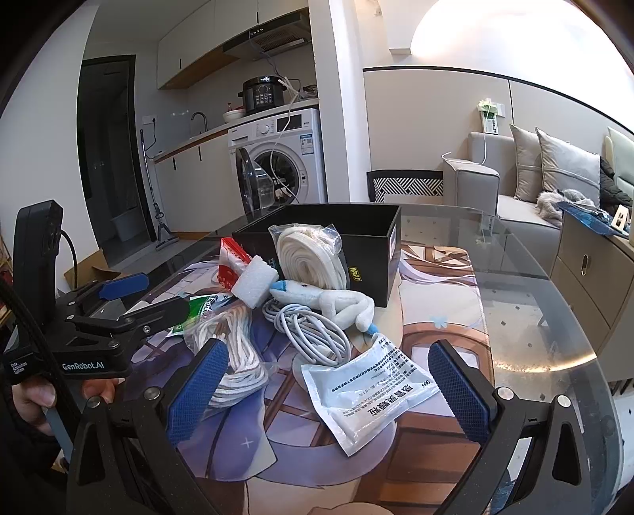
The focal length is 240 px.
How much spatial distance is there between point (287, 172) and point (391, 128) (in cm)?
79.3

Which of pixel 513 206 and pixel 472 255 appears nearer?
pixel 472 255

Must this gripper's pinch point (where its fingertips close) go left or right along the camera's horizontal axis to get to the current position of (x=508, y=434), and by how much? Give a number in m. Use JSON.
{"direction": "right", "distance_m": 0.049}

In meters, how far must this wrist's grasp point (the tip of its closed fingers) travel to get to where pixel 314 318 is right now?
0.043

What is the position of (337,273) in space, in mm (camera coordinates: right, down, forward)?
(7, -1, 210)

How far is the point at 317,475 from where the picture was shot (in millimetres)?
103

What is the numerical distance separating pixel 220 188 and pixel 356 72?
1.251 metres

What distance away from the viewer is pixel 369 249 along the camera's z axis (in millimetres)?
213

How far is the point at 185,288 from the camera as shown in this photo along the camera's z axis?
31.3cm

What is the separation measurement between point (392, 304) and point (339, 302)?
71mm

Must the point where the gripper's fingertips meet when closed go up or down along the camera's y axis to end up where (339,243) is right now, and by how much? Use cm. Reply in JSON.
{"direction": "up", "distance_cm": 6.2}

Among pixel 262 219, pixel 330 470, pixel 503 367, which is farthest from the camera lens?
pixel 262 219

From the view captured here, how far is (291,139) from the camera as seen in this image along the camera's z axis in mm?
1136

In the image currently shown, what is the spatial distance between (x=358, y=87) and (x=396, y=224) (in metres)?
1.456

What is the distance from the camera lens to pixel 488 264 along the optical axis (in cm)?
29.9

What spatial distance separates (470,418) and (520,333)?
0.172 meters

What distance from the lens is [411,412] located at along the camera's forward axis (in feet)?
0.437

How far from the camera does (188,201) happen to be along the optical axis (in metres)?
1.791

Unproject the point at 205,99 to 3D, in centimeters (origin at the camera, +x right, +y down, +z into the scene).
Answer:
(-123.3, -174.1, 171.8)

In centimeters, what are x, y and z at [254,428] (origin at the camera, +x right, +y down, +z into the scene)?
(-4.9, 10.3, 13.3)

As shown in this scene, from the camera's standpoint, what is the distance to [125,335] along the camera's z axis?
0.098 m

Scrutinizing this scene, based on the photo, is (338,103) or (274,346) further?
(338,103)

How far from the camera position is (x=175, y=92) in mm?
1614

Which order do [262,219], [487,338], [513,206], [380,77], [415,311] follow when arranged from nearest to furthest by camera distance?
[487,338] < [415,311] < [262,219] < [513,206] < [380,77]

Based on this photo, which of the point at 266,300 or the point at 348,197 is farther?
the point at 348,197

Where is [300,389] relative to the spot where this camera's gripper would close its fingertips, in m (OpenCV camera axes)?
(-0.021, 0.047, 0.033)

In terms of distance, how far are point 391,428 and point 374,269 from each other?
138mm
